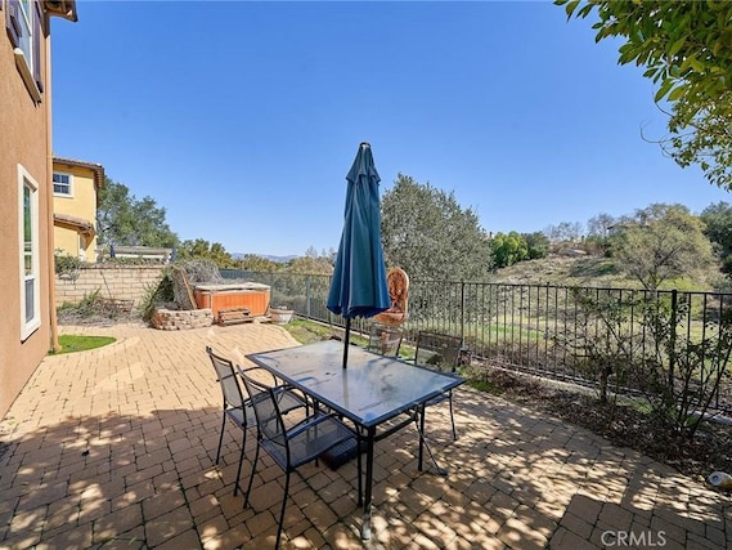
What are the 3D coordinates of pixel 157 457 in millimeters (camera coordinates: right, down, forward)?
(-1770, 1549, 2719)

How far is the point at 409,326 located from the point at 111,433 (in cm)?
573

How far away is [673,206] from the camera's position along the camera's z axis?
54.9ft

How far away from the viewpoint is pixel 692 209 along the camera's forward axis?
18948 millimetres

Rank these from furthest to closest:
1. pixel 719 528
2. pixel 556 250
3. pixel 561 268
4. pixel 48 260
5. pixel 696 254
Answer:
pixel 556 250
pixel 561 268
pixel 696 254
pixel 48 260
pixel 719 528

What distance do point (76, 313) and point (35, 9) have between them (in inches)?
306

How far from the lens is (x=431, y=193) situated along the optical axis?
13.1 meters

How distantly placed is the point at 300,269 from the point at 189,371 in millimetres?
11075

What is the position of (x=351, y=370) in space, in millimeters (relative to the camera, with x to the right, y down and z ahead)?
(-125, 843, 2825)

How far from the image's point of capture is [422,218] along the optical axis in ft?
41.8

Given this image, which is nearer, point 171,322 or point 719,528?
point 719,528

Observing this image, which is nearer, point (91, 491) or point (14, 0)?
point (91, 491)

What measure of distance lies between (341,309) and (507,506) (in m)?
1.88

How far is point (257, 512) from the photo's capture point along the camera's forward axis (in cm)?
210

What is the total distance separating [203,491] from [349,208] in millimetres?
2458

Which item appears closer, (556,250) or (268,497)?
(268,497)

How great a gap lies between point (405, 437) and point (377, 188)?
2408 millimetres

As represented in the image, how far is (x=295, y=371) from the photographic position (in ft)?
9.01

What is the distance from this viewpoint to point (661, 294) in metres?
3.36

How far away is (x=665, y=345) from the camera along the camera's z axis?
3.20m

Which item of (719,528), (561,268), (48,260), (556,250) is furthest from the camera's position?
(556,250)

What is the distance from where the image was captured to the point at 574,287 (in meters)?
3.74

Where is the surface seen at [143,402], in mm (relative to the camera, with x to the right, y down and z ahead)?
(-2682, 1531, 3860)
